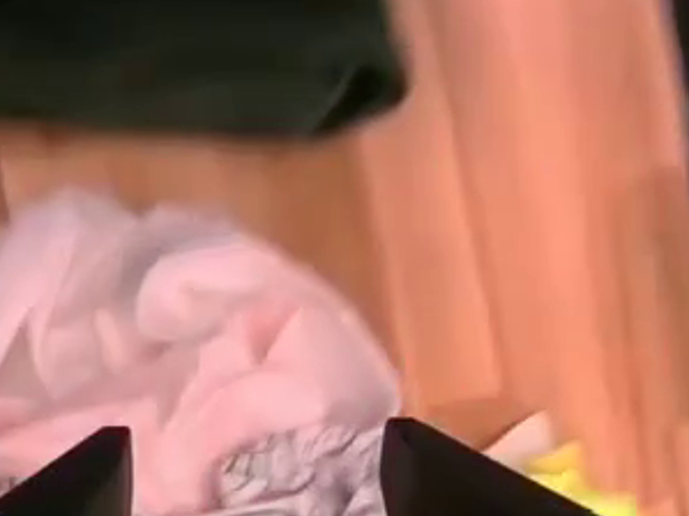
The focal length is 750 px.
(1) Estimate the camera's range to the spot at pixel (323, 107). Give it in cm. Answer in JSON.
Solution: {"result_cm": 36.0}
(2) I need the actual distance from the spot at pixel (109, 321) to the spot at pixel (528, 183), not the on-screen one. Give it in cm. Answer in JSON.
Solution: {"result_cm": 23.1}
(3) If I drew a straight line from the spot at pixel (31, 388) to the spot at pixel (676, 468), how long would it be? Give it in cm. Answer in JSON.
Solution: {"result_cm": 33.4}
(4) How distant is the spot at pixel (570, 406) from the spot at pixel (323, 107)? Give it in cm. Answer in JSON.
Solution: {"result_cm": 19.7}
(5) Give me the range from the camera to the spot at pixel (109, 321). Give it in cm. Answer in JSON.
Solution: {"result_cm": 29.6}
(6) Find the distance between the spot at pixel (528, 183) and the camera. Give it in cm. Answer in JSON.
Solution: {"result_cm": 41.3}
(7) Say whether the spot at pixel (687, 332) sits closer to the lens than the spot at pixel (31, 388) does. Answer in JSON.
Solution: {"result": false}
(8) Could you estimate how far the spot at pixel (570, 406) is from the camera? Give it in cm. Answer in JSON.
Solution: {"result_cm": 40.3}
